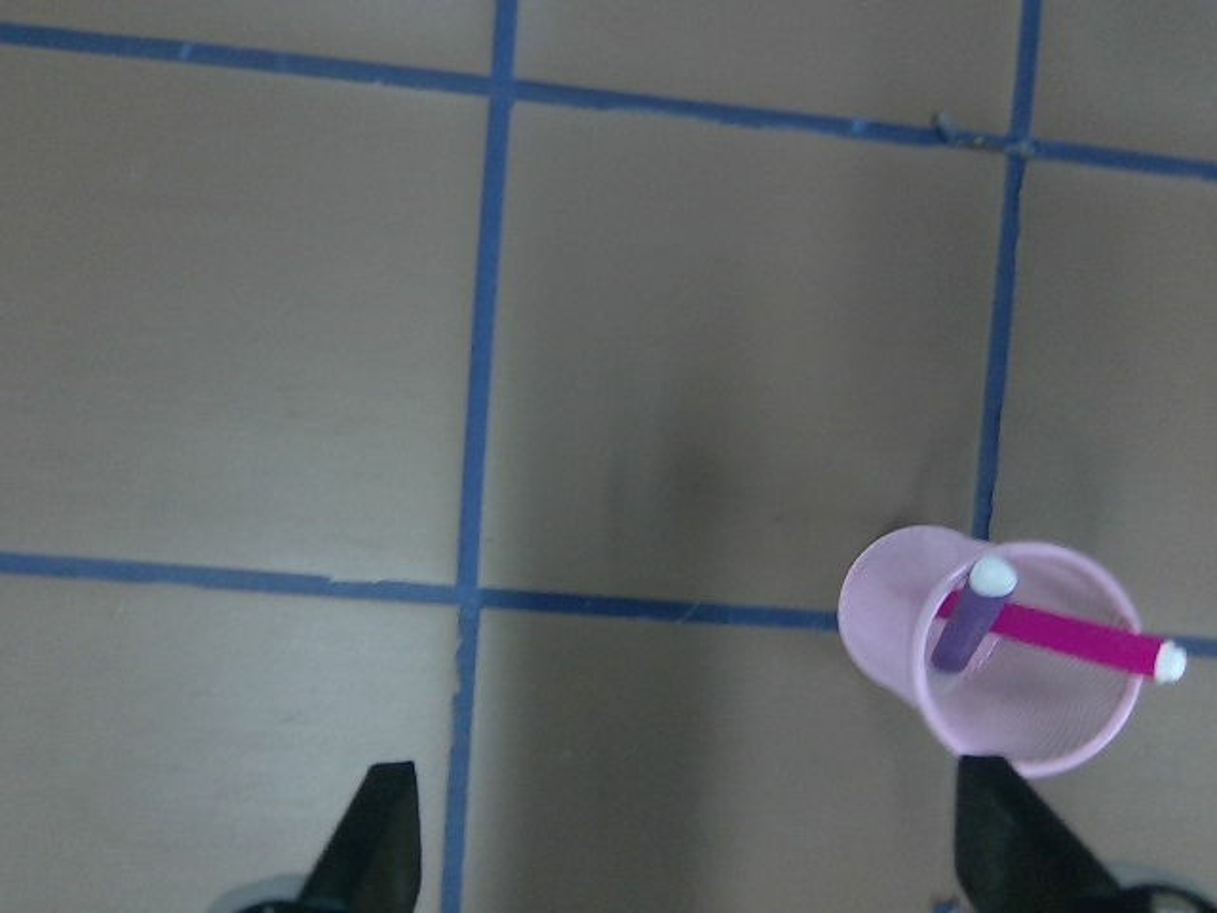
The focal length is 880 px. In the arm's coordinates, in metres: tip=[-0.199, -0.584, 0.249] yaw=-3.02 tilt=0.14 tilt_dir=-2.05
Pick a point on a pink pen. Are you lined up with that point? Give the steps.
Pink pen: at (1138, 655)
Spot straight below the gripper: (602, 584)
Offset right in the picture ≈ 0.179 m
Offset up in the picture ≈ -0.015 m
Picture right, in the arm's axes = (cos(yaw), sin(yaw)) = (cos(-3.02), sin(-3.02)) = (-0.993, -0.121)
Picture up, in the arm's axes = (-sin(yaw), cos(yaw)) = (0.121, -0.993)
Move = offset right * picture right + offset up * picture up = 0.179 * (-0.993, -0.121) + (-0.015) * (0.121, -0.993) = (-0.180, -0.007) m
New position = tip + move = (-0.199, -0.584) + (-0.180, -0.007) = (-0.379, -0.591) m
Distance to move = sqrt((-0.180)^2 + (-0.007)^2) = 0.180 m
Lined up (within 0.02 m)? 0.180 >= 0.02, so no
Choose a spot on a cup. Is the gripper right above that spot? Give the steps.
Cup: at (1029, 704)
Spot straight below the gripper: (602, 584)
Offset right in the picture ≈ 0.178 m
Offset up in the picture ≈ -0.051 m
Picture right, in the arm's axes = (cos(yaw), sin(yaw)) = (cos(-3.02), sin(-3.02)) = (-0.993, -0.121)
Picture up, in the arm's axes = (-sin(yaw), cos(yaw)) = (0.121, -0.993)
Move = offset right * picture right + offset up * picture up = 0.178 * (-0.993, -0.121) + (-0.051) * (0.121, -0.993) = (-0.183, 0.029) m
New position = tip + move = (-0.199, -0.584) + (-0.183, 0.029) = (-0.382, -0.555) m
Distance to move = sqrt((-0.183)^2 + 0.029^2) = 0.185 m
Lined up (within 0.02 m)? 0.185 >= 0.02, so no
